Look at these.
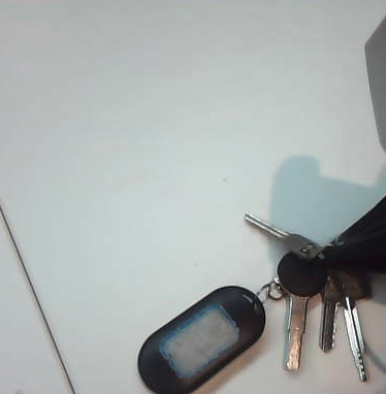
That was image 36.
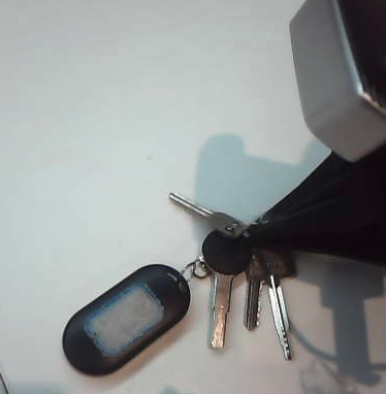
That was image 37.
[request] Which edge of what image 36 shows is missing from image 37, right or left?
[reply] Left
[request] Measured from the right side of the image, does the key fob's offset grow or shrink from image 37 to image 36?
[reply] Shrink
